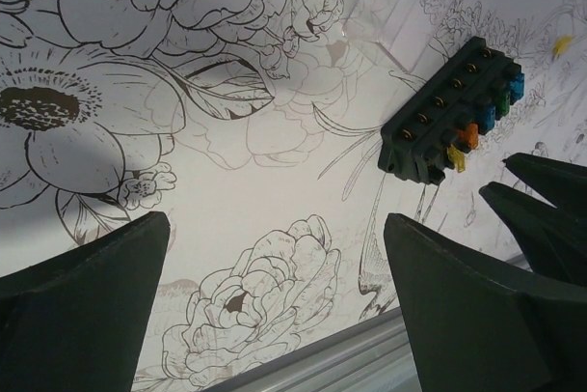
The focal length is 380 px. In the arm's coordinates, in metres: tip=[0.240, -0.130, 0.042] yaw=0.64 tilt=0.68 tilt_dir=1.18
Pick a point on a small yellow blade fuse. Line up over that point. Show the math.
Small yellow blade fuse: pixel (562, 42)
Where the gripper would land: (218, 177)
Offset right in the picture: about 0.340 m
Offset up in the picture: about 0.021 m
Picture right, in the arm's axes = (cos(yaw), sin(yaw)) = (cos(0.64), sin(0.64)) = (0.802, 0.597)
Picture up, in the arm's axes = (-sin(yaw), cos(yaw)) = (-0.597, 0.802)
Move = offset right * picture right + offset up * picture up = 0.340 * (0.802, 0.597) + 0.021 * (-0.597, 0.802) = (0.260, 0.220) m
Target = tip + move = (0.240, -0.130) + (0.260, 0.220) = (0.500, 0.090) m
Distance to move = sqrt(0.260^2 + 0.220^2) = 0.341 m
Lined up already (within 0.02 m)? 0.341 >= 0.02, so no
